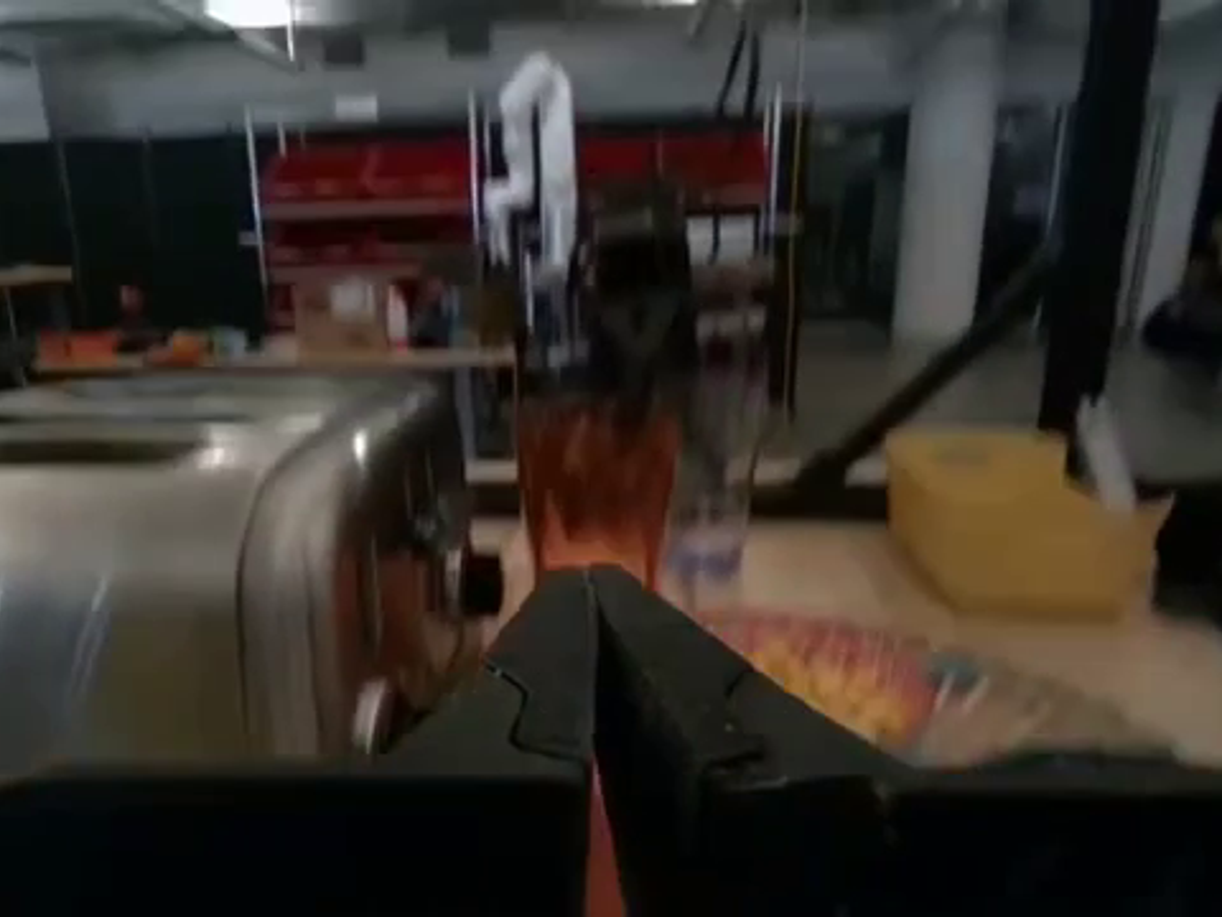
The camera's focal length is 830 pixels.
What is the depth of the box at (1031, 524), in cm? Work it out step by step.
Actual size ≈ 18.5 cm
Opposite edges: (889, 520), (1156, 529)
Size in the image = √((1156 - 889)² + (529 - 520)²) = 267 px
Distance from the camera = focal length × actual size / size in the image = 830 × 18.5 / 267 = 57.5 cm
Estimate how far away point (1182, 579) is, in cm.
72.8
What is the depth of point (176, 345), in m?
3.357
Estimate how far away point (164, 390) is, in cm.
42.3
